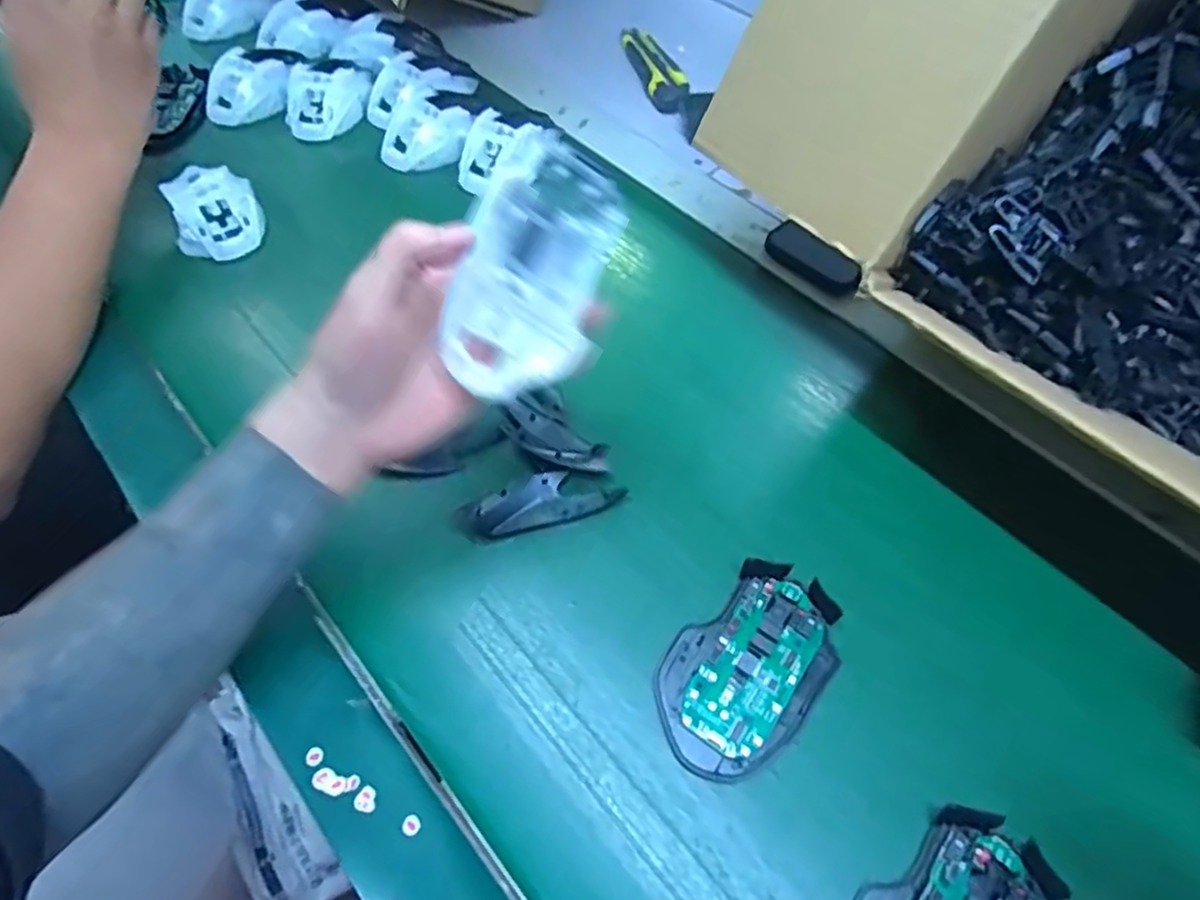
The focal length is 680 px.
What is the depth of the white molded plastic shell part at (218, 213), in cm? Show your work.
Endpoints: (172, 214), (264, 214)
Physical size ~ 7.6 cm
Size in the image = 264 - 172 = 92 px
Depth = focal length * physical size / size in the image = 680 * 7.6 / 92 = 56.2 cm
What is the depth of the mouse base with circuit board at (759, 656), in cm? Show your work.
Endpoints: (824, 589), (672, 753)
Physical size ~ 11.8 cm
Size in the image = sqrt((824 - 672)**2 + (753 - 589)**2) = 224 px
Depth = focal length * physical size / size in the image = 680 * 11.8 / 224 = 35.8 cm
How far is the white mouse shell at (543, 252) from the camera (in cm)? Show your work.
Endpoints: (568, 145), (490, 402)
Physical size ~ 12.9 cm
Size in the image = sqrt((568 - 490)**2 + (402 - 145)**2) = 269 px
Depth = focal length * physical size / size in the image = 680 * 12.9 / 269 = 32.6 cm
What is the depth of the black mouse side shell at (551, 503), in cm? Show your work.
Endpoints: (463, 528), (626, 489)
Physical size ~ 10.3 cm
Size in the image = sqrt((626 - 463)**2 + (528 - 489)**2) = 168 px
Depth = focal length * physical size / size in the image = 680 * 10.3 / 168 = 41.7 cm
